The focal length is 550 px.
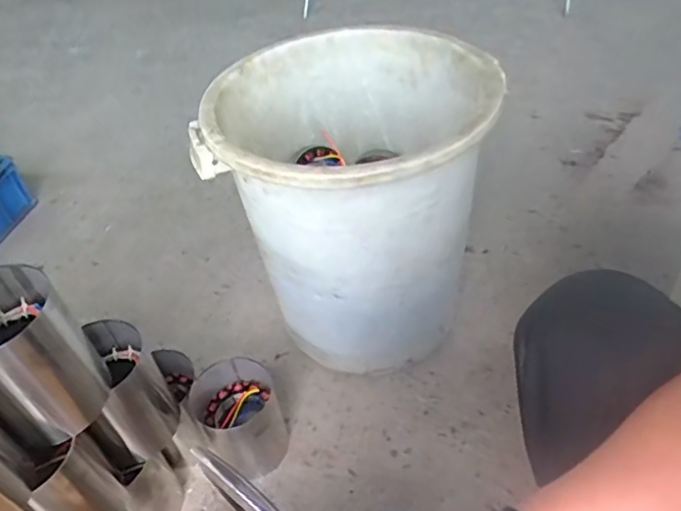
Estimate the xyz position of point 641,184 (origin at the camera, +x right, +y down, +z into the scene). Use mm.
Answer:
(728, -172, 1342)

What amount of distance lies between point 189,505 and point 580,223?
0.986 metres

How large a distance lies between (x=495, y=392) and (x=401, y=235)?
38.5cm

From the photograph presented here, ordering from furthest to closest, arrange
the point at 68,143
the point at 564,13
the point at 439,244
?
the point at 564,13
the point at 68,143
the point at 439,244

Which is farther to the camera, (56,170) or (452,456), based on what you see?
(56,170)

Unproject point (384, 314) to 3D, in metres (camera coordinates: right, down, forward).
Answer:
(0.068, 0.092, 0.864)

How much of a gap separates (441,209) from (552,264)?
53.6 cm

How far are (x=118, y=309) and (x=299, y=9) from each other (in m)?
1.471

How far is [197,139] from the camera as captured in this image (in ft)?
2.401

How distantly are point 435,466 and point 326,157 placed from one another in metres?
0.558

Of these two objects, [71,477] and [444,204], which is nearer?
[71,477]

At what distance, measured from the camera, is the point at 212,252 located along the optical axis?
126.2 cm

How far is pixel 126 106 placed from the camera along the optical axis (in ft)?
6.286

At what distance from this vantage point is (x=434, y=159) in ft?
2.047

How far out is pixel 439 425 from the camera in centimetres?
93.0

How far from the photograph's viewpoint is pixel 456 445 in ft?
2.959

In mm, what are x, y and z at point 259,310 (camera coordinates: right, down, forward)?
(-165, 112, 1131)

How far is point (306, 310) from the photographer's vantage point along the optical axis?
862 mm

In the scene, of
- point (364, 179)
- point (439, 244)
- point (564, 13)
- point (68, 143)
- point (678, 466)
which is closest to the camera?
point (678, 466)

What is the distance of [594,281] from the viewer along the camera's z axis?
1.514ft

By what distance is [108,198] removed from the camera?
4.700 feet

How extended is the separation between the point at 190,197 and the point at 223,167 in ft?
2.506
